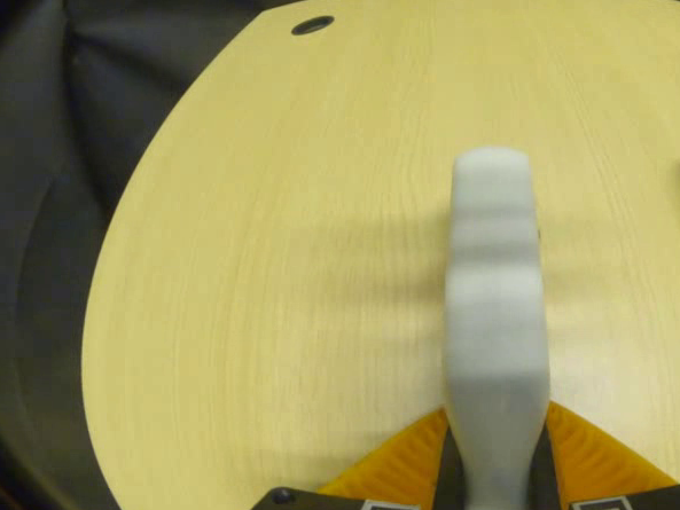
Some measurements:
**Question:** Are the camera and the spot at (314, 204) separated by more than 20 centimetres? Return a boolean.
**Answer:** true

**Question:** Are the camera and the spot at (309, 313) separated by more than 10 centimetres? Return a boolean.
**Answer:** true

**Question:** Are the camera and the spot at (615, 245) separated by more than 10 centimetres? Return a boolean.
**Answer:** true

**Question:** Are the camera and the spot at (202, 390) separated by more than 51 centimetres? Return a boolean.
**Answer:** false

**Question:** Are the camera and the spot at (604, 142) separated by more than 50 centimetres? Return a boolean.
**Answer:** false

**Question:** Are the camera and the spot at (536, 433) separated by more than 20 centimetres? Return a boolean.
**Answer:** false

